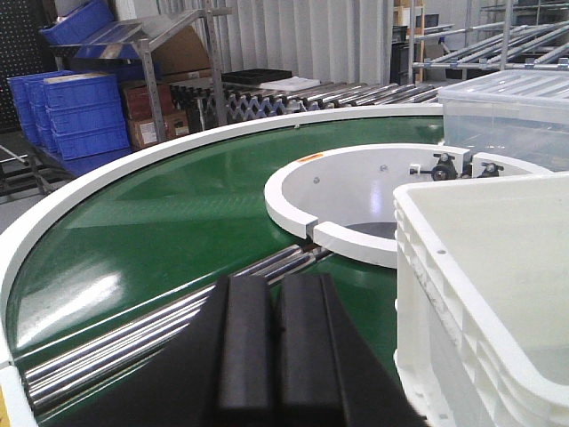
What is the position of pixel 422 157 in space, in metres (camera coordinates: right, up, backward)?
(0.399, 0.100, -1.179)

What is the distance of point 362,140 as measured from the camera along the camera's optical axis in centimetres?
144.3

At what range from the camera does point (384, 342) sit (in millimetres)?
569

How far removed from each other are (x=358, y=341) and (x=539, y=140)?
3.736ft

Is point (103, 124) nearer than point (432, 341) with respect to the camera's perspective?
No

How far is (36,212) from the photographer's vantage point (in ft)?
3.24

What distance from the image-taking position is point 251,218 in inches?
37.59

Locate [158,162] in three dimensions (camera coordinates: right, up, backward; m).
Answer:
(-0.369, 0.106, -1.413)

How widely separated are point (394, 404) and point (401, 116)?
1.71 metres

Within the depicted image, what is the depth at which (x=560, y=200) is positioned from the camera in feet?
1.50

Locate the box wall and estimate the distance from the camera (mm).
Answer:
(462,321), 289 mm

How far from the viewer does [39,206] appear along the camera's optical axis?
1.02m

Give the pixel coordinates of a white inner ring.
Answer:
(356, 190)

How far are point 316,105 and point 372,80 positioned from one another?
0.66 m

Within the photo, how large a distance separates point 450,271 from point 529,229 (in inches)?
8.37

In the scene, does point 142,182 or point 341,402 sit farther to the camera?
point 142,182

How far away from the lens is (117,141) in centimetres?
297.5

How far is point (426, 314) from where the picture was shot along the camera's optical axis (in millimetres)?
472

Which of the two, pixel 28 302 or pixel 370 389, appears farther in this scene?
pixel 28 302
